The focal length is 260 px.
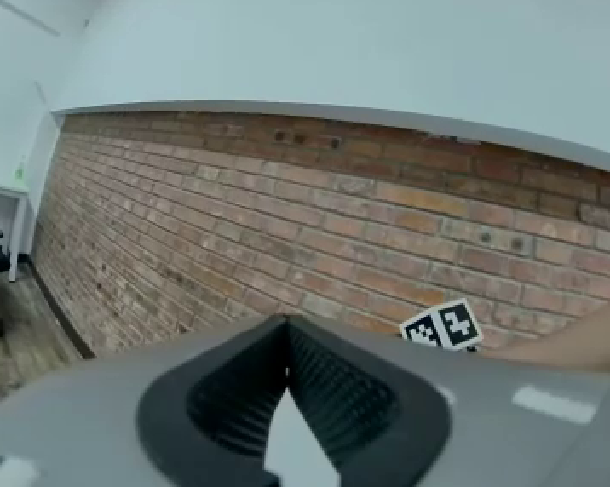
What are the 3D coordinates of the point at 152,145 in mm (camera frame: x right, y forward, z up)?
(-699, 1000, 430)

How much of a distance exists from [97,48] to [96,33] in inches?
14.26

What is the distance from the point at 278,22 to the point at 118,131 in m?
1.090

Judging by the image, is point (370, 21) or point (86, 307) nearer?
point (370, 21)

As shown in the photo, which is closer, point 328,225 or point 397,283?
point 397,283

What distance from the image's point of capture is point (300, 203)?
2.413 ft

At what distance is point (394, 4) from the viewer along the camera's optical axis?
1.627 feet

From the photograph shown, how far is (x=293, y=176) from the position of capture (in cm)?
74.6

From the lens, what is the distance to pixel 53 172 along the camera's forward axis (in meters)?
1.498

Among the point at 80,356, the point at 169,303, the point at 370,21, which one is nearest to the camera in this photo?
the point at 370,21

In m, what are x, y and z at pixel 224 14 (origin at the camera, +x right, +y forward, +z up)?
(-0.303, 0.710, 0.863)

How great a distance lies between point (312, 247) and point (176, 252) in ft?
1.749

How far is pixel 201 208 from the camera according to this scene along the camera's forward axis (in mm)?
868

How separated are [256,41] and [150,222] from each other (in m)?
0.814

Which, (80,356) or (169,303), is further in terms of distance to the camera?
(80,356)

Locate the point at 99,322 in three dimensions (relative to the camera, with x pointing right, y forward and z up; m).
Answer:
(-1.029, 1.097, -0.448)

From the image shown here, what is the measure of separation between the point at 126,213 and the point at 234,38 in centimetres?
89.8

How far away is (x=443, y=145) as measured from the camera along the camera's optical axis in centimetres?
59.6

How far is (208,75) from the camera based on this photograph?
2.340 feet

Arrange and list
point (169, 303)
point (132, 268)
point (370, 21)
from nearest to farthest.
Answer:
point (370, 21) → point (169, 303) → point (132, 268)

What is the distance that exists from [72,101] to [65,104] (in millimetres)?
157

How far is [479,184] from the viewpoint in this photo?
0.568 metres

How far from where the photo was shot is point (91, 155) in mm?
1237
